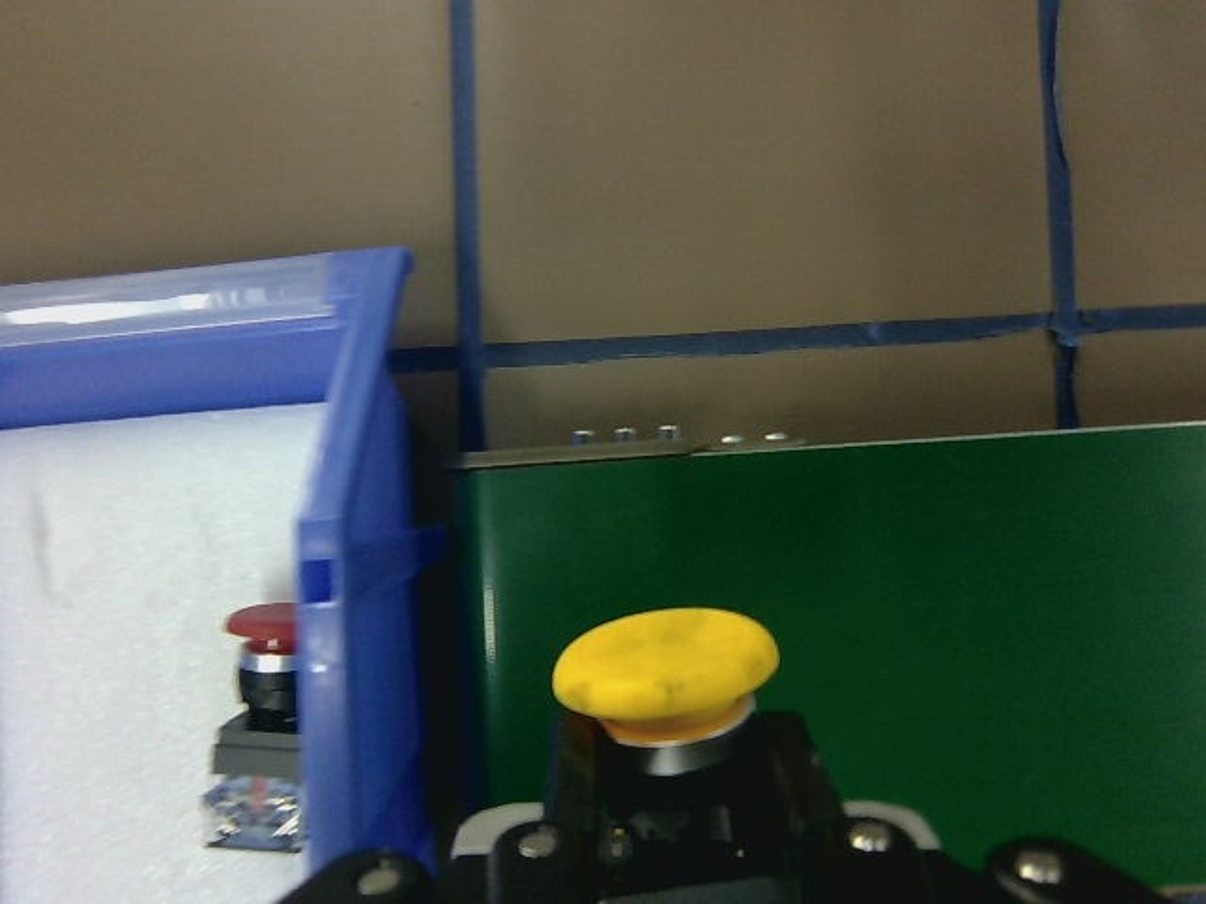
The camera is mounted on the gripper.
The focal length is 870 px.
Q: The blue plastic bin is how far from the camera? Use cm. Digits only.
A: 29.5
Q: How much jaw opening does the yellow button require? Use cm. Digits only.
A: 3.8
